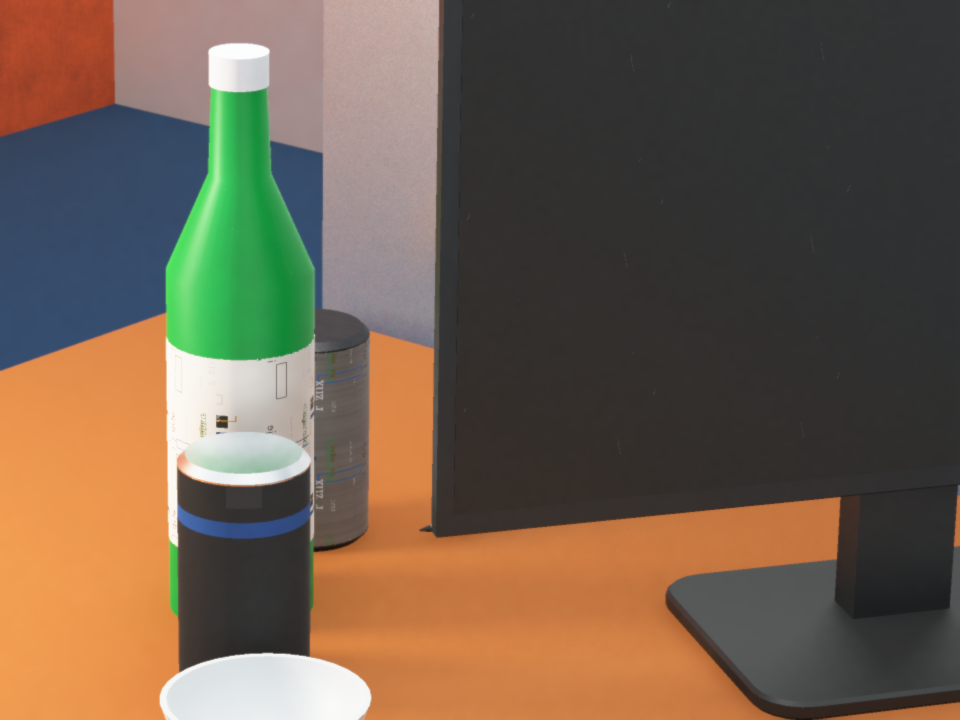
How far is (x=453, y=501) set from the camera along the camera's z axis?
170.5 cm

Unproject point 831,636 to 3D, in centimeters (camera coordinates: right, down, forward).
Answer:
(18.1, 14.3, 178.7)

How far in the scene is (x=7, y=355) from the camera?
4.366 m

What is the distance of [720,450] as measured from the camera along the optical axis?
68.51 inches

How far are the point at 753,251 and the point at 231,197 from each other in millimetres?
264

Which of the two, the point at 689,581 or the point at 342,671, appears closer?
the point at 342,671

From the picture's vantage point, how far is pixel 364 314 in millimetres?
2413

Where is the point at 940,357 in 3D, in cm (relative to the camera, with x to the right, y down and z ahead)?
(23.4, -0.1, 176.1)

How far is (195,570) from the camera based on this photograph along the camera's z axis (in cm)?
170.3

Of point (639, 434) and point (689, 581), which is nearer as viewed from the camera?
point (639, 434)

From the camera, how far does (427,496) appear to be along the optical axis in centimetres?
198.7

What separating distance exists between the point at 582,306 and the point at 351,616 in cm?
24.0

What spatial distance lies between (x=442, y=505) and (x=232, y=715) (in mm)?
145

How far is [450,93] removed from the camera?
1.635 m

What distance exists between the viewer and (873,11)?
1686 mm

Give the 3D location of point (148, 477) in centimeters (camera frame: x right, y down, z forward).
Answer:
(-19.2, 6.8, 200.7)

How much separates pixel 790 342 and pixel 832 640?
0.163 m

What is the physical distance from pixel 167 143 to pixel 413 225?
116.92 inches

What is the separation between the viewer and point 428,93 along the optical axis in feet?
7.629

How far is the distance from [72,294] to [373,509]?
8.798 feet
